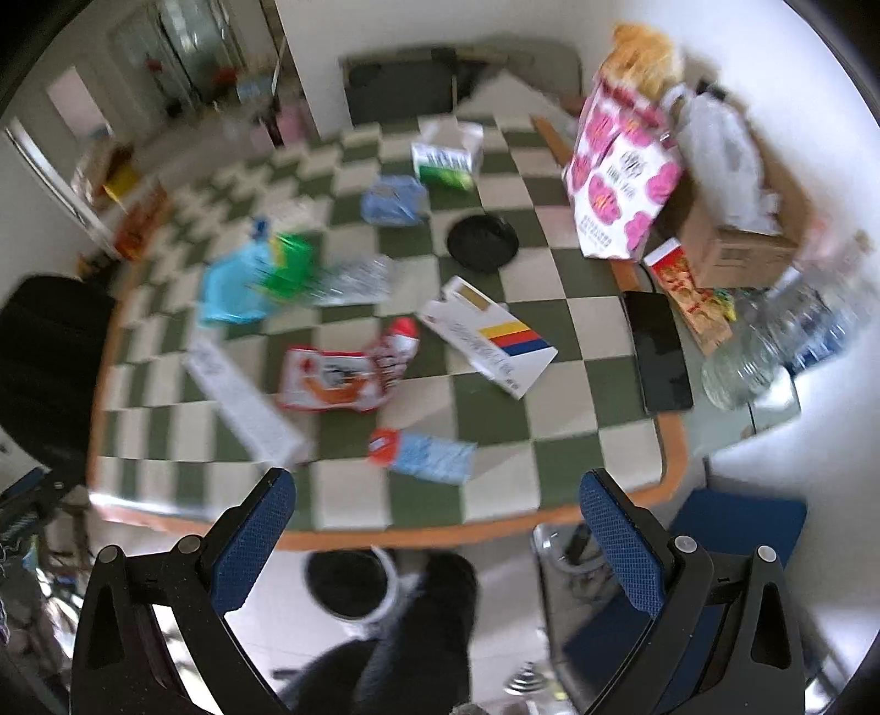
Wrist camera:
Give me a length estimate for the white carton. Approx. 14.2 cm.
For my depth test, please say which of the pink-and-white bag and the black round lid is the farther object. The black round lid.
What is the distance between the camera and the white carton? Approx. 36.1 cm.
